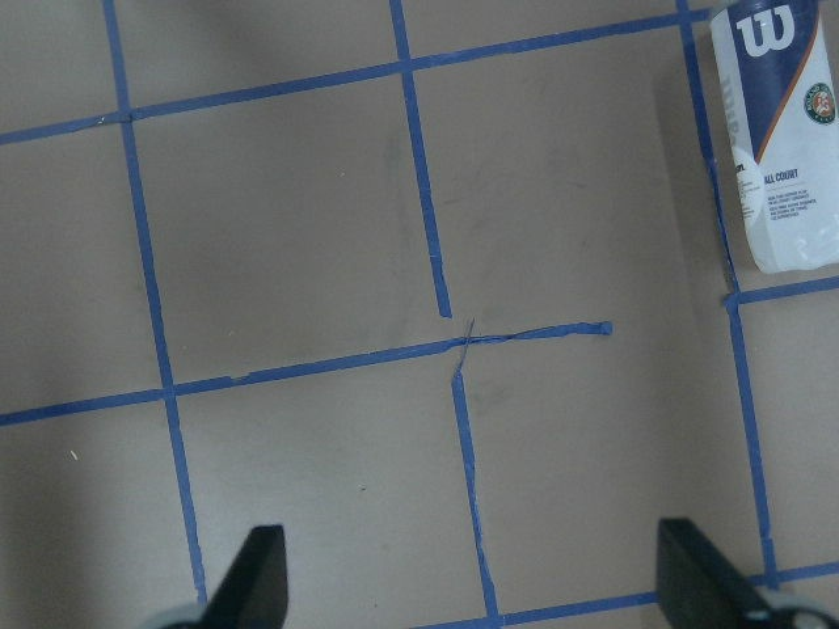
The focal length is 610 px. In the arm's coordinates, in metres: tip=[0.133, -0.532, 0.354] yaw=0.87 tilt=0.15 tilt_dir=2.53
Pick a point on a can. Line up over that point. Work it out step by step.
Can: at (776, 84)
Where the gripper would land: (447, 405)
Gap right in the picture ≈ 0.243 m
Gap up in the picture ≈ 0.235 m
Picture right, in the arm's axes = (cos(yaw), sin(yaw)) = (cos(0.87), sin(0.87)) = (0.645, 0.764)
Picture up, in the arm's axes = (-sin(yaw), cos(yaw)) = (-0.764, 0.645)
Move = gap right × picture right + gap up × picture up = 0.243 × (0.645, 0.764) + 0.235 × (-0.764, 0.645) = (-0.023, 0.337) m
Target = tip + move = (0.133, -0.532) + (-0.023, 0.337) = (0.110, -0.195) m
Distance to move = √((-0.023)² + 0.337²) = 0.338 m
Lined up already (within 0.02 m)? 0.338 ≥ 0.02, so no
